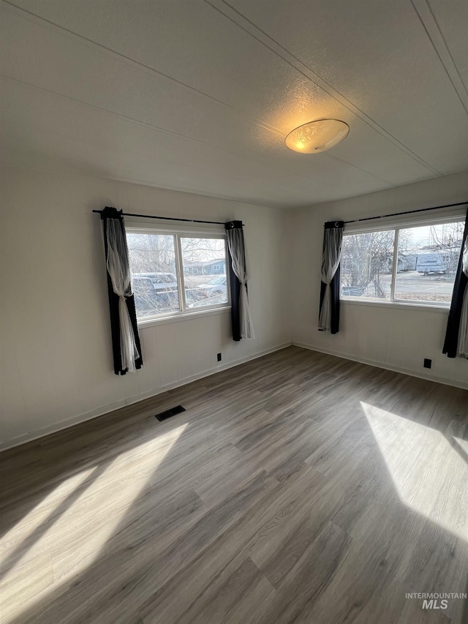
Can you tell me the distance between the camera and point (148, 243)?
303 centimetres

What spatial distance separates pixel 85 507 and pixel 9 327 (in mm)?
1636

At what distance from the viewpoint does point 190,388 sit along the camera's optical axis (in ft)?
11.0

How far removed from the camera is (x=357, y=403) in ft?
9.32

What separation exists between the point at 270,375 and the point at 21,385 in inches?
110

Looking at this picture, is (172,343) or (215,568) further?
(172,343)

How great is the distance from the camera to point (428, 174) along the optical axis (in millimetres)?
2846

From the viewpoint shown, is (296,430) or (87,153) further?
(296,430)

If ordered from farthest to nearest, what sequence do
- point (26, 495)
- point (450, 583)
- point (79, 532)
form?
1. point (26, 495)
2. point (79, 532)
3. point (450, 583)

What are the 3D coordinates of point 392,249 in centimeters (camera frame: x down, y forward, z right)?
(-85, 349, 216)

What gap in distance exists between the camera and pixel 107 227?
2572 millimetres

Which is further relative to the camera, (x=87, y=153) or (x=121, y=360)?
(x=121, y=360)

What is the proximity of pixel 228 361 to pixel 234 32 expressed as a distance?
11.5 ft

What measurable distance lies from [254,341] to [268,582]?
3.15 m

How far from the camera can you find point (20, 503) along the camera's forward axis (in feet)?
5.88

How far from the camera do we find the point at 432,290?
10.5ft

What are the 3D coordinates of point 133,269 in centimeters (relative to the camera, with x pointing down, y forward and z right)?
(-49, 295, -116)

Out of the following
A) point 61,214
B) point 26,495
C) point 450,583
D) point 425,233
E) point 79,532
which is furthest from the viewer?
point 425,233

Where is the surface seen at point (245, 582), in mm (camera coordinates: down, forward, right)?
(1366, 1291, 57)

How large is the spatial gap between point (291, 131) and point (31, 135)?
177cm

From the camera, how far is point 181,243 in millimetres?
3291

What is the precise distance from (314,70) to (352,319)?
132 inches

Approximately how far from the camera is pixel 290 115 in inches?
63.2
